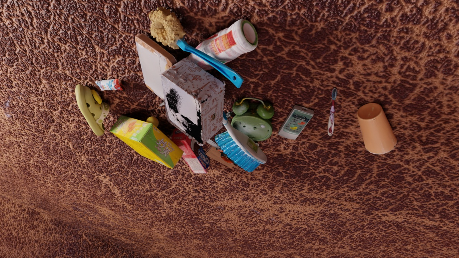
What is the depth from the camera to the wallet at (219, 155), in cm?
113.8
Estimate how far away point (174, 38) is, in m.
0.682
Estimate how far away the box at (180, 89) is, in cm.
79.5
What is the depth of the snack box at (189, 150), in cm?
113.4
